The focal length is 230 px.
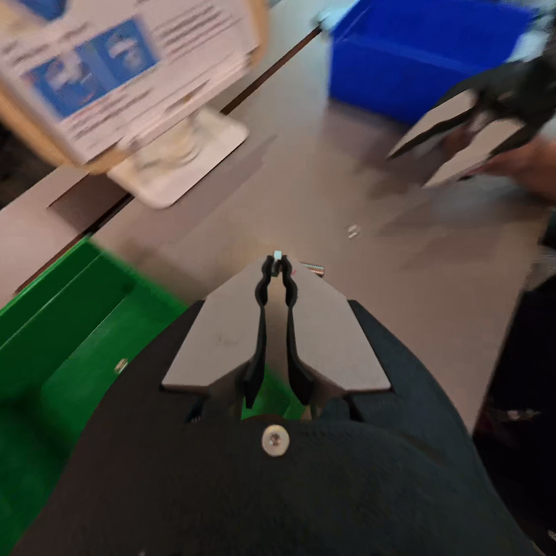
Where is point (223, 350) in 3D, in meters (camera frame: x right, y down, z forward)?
(-0.017, 0.023, 0.075)

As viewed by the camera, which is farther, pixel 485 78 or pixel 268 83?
pixel 268 83

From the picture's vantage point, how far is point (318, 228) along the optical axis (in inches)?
14.51

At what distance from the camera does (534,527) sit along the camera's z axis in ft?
1.050

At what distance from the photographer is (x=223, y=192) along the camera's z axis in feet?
1.320

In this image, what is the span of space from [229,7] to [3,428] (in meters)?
0.542

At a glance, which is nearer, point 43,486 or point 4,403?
point 43,486

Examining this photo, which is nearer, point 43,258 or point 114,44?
point 114,44

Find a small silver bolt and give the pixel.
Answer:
(311,267)

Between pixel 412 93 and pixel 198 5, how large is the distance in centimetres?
34.5

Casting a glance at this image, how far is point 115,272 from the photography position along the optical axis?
299 mm

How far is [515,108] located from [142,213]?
498 mm

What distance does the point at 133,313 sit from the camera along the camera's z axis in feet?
1.060

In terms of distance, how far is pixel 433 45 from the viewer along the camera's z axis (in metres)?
0.476

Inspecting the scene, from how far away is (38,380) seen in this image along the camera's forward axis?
0.286 m

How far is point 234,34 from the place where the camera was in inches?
11.98

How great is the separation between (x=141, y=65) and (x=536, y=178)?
20.99 inches

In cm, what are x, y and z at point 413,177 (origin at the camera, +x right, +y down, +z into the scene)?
(23.1, -17.1, 39.8)
